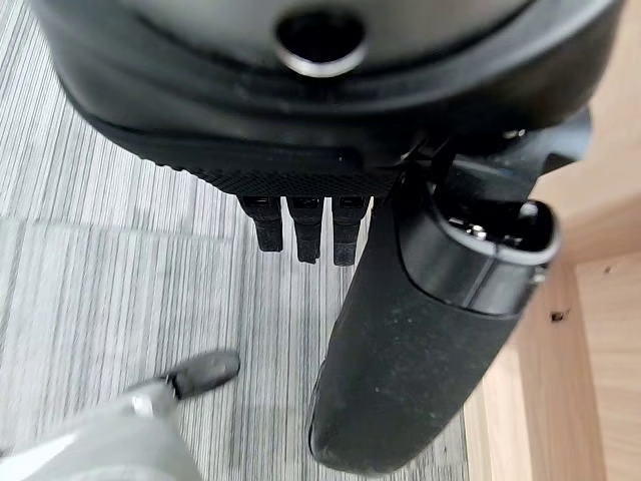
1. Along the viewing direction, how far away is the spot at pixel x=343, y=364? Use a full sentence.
From the lens, the spot at pixel x=343, y=364 is about 0.074 m away.
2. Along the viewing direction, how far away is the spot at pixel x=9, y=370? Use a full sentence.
From the lens, the spot at pixel x=9, y=370 is about 0.450 m away.
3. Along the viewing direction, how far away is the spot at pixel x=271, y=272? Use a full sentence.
From the lens, the spot at pixel x=271, y=272 is about 0.606 m away.
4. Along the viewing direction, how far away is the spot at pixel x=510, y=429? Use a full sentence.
From the lens, the spot at pixel x=510, y=429 is about 0.619 m away.
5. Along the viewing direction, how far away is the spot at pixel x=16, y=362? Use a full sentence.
From the lens, the spot at pixel x=16, y=362 is about 0.455 m away.
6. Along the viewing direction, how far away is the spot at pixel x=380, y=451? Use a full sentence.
From the lens, the spot at pixel x=380, y=451 is about 0.079 m away.
